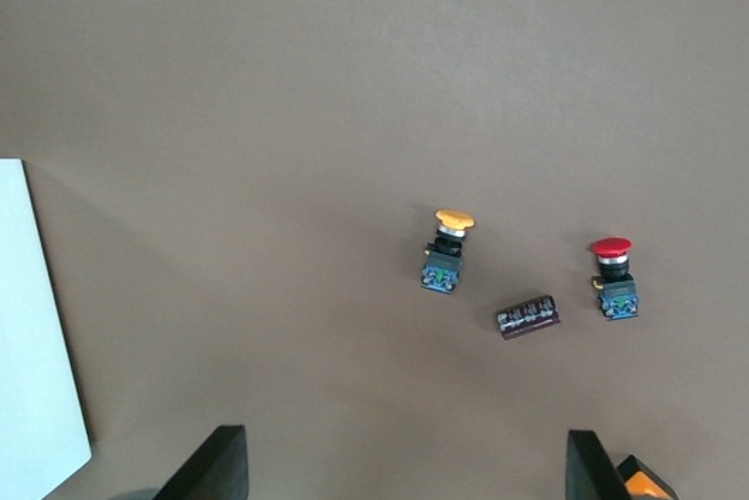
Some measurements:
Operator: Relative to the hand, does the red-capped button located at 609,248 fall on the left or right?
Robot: right
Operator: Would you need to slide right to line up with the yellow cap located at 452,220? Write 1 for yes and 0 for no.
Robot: 1
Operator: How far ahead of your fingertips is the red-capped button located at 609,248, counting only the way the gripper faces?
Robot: ~37.8 centimeters
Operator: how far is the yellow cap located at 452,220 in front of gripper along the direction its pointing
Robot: ~38.2 centimeters
